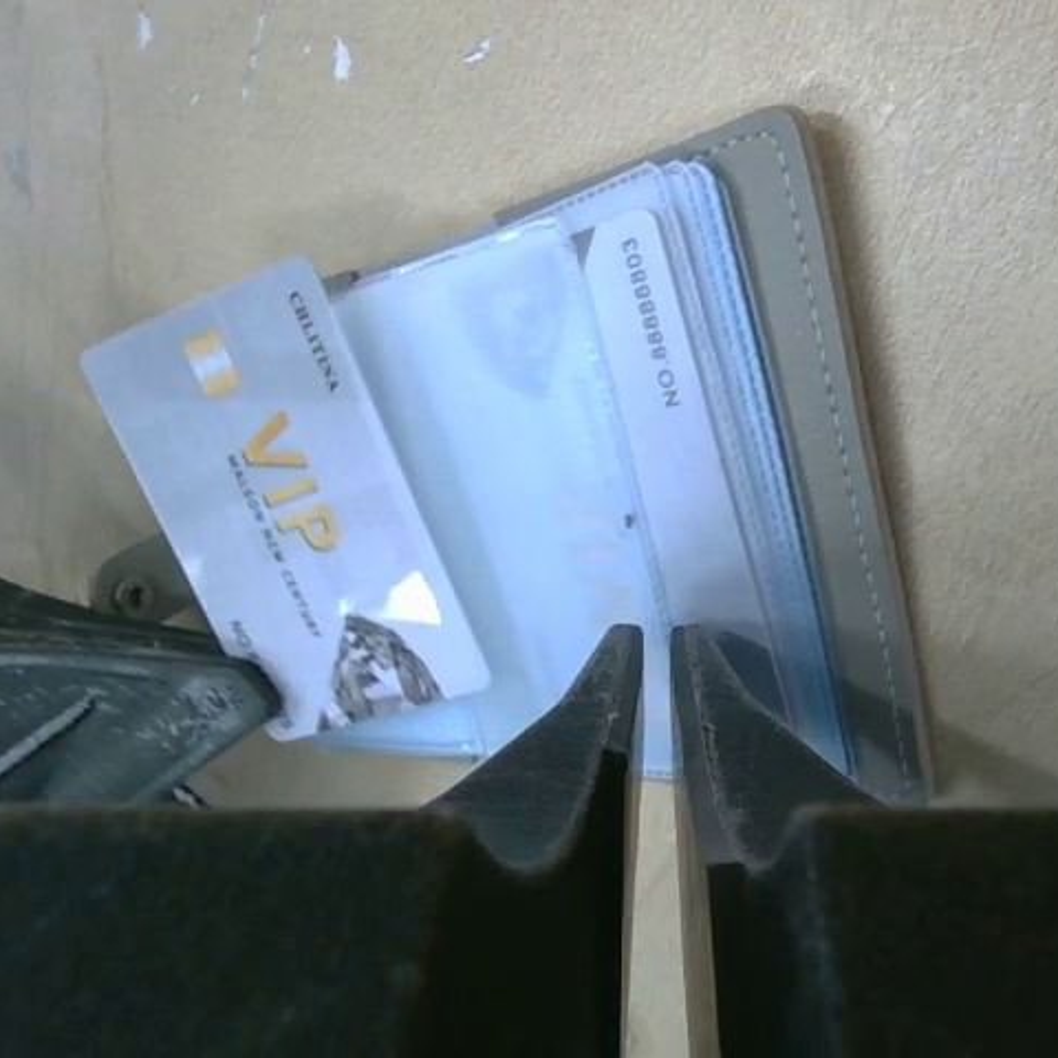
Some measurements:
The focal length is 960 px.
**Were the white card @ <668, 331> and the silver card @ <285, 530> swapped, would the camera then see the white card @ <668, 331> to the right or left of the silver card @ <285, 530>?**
left

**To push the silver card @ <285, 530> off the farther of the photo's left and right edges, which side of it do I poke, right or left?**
left

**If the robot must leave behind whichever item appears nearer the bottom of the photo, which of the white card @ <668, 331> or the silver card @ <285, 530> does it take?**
the white card

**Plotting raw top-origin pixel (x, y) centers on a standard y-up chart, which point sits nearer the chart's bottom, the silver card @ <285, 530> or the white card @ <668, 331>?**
the white card

